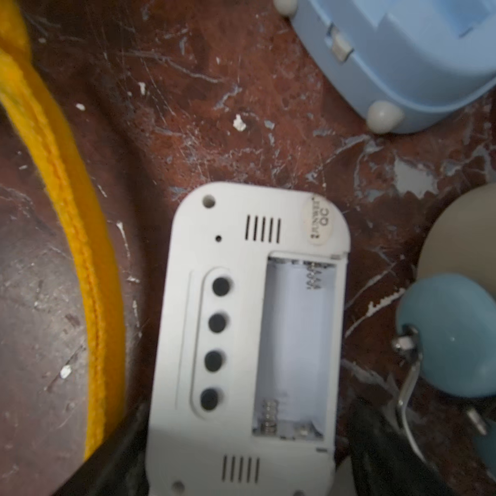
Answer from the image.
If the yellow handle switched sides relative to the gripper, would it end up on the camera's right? Yes.
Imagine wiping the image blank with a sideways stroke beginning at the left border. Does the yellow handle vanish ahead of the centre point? Yes.
